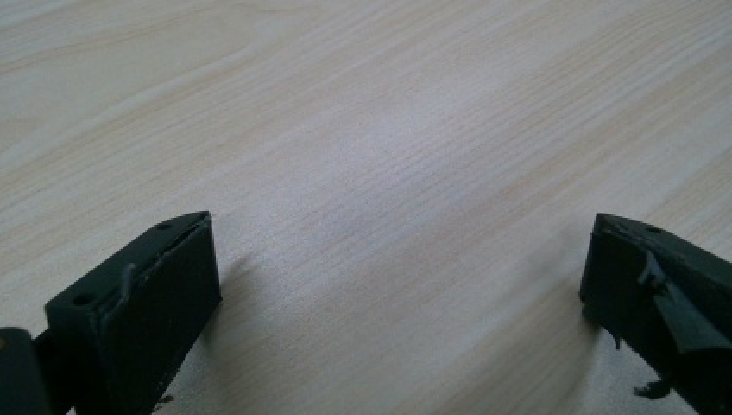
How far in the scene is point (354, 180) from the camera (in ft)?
0.39

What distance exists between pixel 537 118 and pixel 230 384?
0.13m

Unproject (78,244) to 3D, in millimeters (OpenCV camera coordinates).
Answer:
(-85, 11, 110)

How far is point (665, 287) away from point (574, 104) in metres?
0.08

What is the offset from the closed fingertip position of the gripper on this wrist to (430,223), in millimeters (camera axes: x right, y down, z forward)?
(10, -3, 1)

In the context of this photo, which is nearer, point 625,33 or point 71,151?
point 71,151

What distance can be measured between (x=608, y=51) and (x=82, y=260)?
0.19 metres

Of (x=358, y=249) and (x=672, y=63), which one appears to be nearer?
(x=358, y=249)

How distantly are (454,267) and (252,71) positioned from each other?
9.9 cm

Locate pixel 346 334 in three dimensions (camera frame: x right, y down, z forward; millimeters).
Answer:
(-5, 34, 102)

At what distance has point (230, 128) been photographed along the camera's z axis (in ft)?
0.42

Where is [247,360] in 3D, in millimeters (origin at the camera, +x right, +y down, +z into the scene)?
(-31, 41, 99)

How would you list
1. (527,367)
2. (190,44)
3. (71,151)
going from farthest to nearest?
(190,44) > (71,151) > (527,367)

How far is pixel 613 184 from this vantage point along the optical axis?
0.392ft

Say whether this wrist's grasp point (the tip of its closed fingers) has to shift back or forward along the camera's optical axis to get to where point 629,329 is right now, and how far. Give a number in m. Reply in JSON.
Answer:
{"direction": "back", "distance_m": 0.037}

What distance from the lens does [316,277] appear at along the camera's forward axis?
108 mm

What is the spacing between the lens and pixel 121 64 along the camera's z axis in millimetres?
139

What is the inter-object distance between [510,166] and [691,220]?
57mm

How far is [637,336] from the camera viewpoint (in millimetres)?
75

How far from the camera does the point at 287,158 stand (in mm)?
122

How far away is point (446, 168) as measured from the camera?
0.12 metres

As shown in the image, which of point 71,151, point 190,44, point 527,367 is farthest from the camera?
point 190,44

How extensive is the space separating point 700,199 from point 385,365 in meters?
0.11

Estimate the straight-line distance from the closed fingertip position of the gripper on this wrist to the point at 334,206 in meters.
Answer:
0.02

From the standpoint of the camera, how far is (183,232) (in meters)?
0.08

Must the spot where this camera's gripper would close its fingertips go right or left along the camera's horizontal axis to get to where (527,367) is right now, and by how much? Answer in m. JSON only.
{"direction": "right", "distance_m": 0.033}
